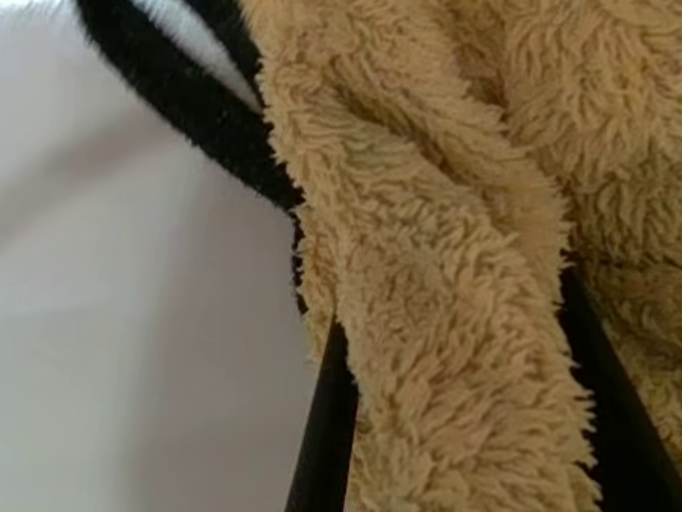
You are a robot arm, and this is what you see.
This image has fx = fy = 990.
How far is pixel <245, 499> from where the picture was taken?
It's roughly 159 millimetres from the lens.

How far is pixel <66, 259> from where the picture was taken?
It's roughly 156 millimetres from the lens.

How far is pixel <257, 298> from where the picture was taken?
It's roughly 156 millimetres from the lens.

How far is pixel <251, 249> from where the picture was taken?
It's roughly 156 millimetres from the lens.

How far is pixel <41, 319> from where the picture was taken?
It's roughly 157 millimetres from the lens.

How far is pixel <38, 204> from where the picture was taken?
It's roughly 155 millimetres from the lens.

